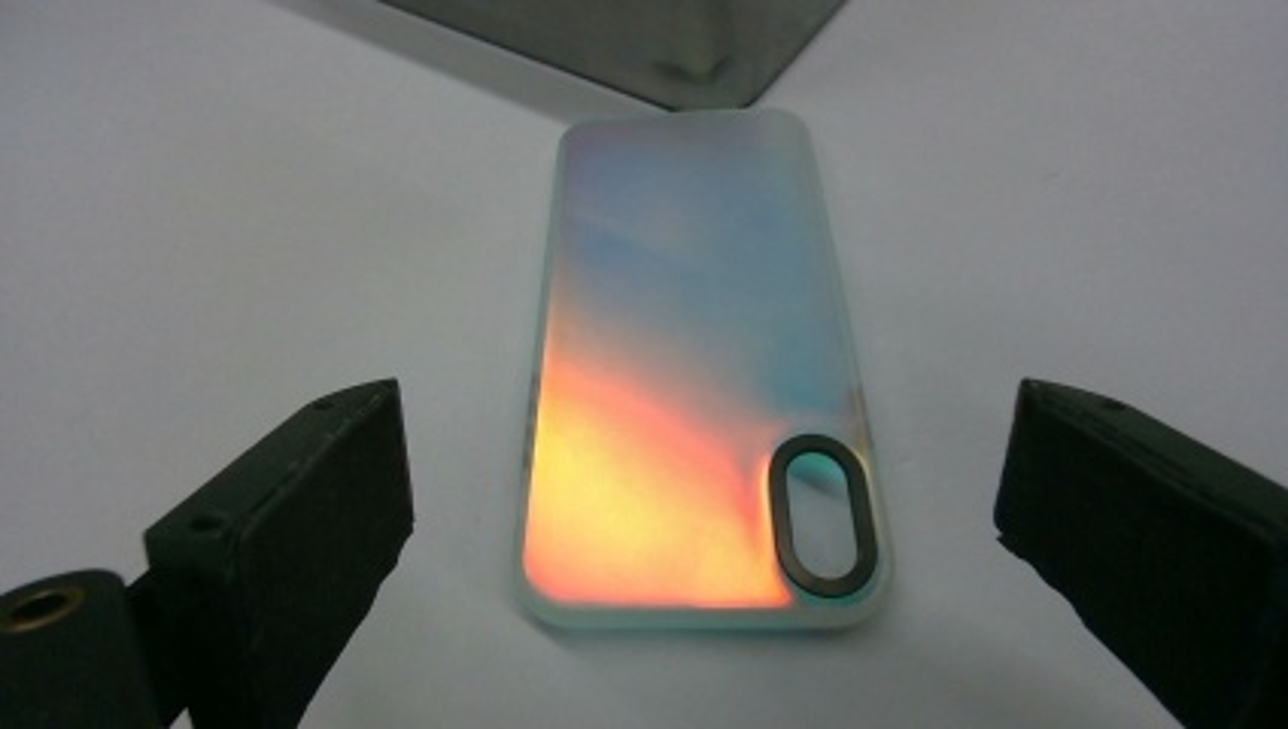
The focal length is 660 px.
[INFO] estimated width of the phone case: 0.08 m
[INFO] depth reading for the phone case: 0.17 m
